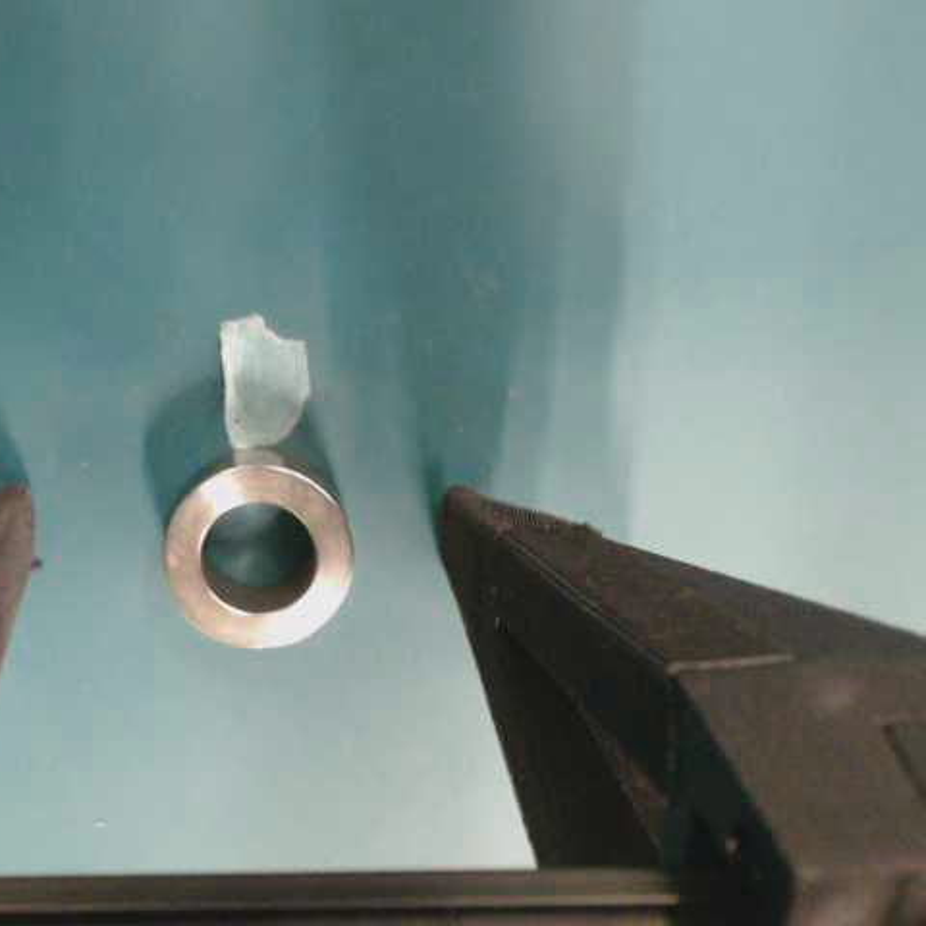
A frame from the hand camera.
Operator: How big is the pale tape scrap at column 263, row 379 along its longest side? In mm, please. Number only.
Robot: 16
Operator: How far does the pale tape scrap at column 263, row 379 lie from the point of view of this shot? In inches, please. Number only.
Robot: 5.9
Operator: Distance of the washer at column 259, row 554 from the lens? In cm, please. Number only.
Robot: 15.8
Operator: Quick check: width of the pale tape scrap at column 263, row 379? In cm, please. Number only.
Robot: 1.1
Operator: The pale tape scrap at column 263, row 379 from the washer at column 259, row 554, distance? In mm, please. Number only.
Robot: 23
